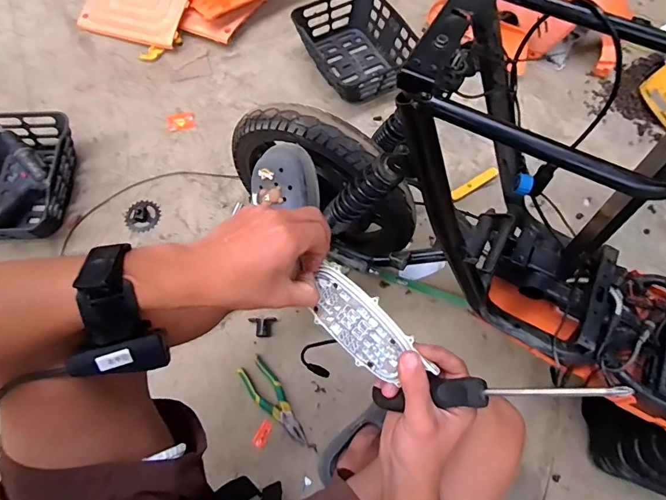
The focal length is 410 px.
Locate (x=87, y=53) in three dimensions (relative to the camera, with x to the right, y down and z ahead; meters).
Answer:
(-0.747, -0.594, 1.231)

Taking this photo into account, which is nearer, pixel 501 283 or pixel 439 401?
pixel 439 401

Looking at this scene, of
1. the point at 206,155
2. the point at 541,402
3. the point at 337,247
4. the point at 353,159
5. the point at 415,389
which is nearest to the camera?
the point at 415,389

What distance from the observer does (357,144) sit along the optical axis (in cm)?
63.7

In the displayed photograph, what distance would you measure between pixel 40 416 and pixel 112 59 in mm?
1215

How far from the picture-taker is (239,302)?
320 mm

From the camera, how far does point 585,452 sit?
0.838 meters

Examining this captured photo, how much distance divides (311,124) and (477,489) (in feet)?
1.703

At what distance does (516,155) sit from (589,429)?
58.9cm

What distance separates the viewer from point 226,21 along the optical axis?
3.959 feet

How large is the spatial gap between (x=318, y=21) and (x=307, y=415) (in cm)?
107.6

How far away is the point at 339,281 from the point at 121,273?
6.91 inches

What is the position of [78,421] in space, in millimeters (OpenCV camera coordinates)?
(-213, 143, 339)

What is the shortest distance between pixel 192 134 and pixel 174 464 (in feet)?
2.976

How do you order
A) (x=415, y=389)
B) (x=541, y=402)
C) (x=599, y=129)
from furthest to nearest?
(x=599, y=129) > (x=541, y=402) > (x=415, y=389)

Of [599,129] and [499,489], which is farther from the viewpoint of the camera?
[599,129]

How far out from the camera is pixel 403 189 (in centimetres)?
68.6

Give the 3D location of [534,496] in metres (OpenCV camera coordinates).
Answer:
(0.382, 0.468, 0.799)

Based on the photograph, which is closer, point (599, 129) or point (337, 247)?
point (337, 247)

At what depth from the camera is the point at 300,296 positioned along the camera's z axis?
345 millimetres

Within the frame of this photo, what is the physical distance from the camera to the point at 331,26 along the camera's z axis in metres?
1.245

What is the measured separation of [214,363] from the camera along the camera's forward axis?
89.0cm

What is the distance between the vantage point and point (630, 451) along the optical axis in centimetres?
73.6
